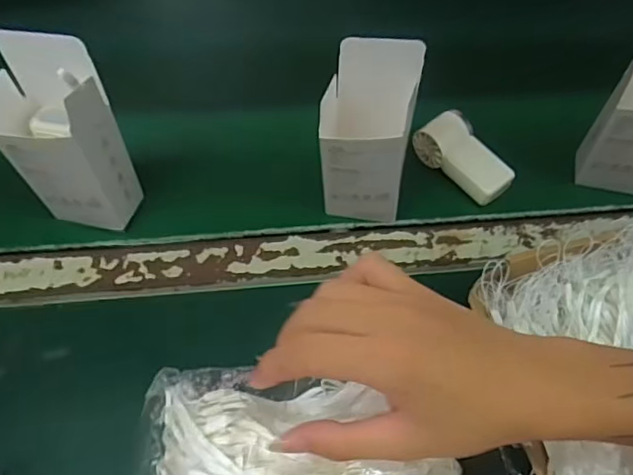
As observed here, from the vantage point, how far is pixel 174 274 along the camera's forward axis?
0.46 meters

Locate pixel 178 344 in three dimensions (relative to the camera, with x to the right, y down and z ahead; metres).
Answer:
(-0.103, 0.081, 0.434)

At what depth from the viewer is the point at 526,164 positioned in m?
0.83

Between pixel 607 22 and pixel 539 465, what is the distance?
629 mm

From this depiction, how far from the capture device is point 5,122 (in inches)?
16.79

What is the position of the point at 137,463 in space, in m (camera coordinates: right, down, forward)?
(-0.113, 0.145, 0.367)

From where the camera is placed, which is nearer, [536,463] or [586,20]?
[536,463]

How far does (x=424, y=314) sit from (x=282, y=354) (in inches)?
2.83

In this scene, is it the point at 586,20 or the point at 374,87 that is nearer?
the point at 374,87

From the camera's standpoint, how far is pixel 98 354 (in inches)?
17.03

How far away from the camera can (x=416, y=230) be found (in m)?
0.48

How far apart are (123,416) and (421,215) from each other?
1.018 feet

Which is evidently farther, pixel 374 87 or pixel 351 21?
pixel 351 21

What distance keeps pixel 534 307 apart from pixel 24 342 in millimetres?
378

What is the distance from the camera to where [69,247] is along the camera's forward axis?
49.6 centimetres

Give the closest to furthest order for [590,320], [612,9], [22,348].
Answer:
1. [590,320]
2. [22,348]
3. [612,9]

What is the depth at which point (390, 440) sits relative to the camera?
0.27 m

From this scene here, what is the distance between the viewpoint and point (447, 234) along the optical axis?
1.539 feet

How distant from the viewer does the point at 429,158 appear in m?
0.51

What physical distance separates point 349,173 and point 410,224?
8.2 cm

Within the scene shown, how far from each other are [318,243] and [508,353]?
0.23 m

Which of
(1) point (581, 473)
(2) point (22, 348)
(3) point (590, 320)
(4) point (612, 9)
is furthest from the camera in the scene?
(4) point (612, 9)

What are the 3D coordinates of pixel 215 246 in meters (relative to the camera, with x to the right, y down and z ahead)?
(-0.081, 0.008, 0.474)
